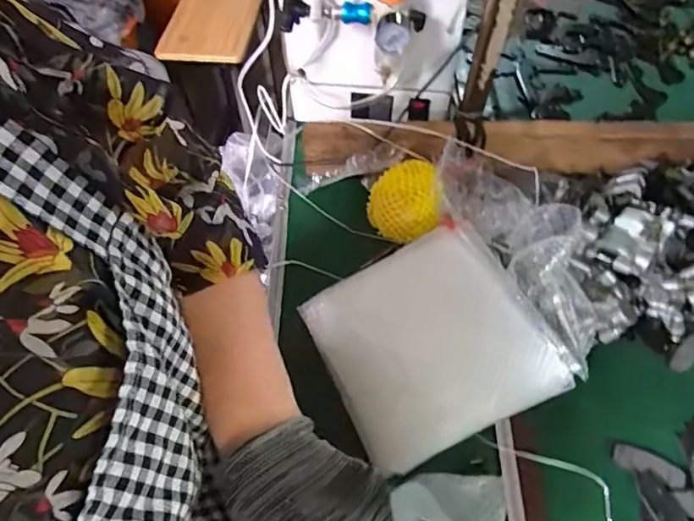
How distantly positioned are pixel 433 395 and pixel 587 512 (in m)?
0.192

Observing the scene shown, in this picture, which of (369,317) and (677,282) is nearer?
(369,317)

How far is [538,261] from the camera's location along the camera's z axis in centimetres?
58.0

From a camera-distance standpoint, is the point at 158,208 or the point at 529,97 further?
the point at 529,97

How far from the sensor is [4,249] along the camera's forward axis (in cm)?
18.9

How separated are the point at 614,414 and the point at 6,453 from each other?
0.597 metres

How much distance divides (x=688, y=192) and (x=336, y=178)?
0.456 metres

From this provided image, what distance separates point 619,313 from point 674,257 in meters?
0.146

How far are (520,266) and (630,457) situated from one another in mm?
232

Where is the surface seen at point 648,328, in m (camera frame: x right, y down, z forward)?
(0.389, 0.088, 0.652)

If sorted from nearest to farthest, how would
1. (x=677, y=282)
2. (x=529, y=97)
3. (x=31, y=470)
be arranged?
1. (x=31, y=470)
2. (x=677, y=282)
3. (x=529, y=97)

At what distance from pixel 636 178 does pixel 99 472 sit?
70.1 cm

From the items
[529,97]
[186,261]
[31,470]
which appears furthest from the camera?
[529,97]

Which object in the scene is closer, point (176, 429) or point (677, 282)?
point (176, 429)

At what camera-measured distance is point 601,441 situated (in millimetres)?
560

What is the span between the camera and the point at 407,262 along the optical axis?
590mm

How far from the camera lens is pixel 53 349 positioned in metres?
0.194

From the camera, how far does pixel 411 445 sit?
1.696ft

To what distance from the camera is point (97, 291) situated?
20.8 centimetres

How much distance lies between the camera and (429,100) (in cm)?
72.8

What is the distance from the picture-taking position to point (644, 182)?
678 millimetres

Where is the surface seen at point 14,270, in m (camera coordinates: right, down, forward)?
(-0.124, 0.004, 0.190)

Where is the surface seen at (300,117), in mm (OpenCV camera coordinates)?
(-73, -223, 788)
